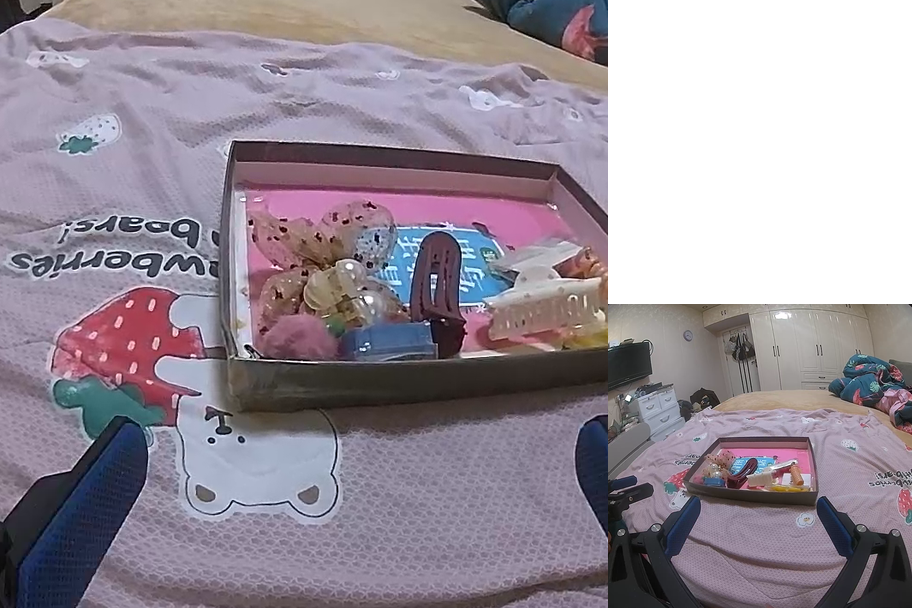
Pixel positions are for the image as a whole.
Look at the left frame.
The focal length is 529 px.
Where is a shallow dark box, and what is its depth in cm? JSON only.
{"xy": [445, 379], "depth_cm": 26.1}
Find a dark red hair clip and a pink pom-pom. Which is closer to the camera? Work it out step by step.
Dark red hair clip: pixel (436, 283), depth ≈ 34.4 cm
Pink pom-pom: pixel (299, 338), depth ≈ 25.2 cm
Compare the depths: 25.2 < 34.4
Closer: pink pom-pom
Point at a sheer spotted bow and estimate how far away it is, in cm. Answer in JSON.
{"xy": [317, 248], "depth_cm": 31.4}
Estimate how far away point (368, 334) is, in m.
0.261
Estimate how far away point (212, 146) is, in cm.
44.4
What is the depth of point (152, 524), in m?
0.193
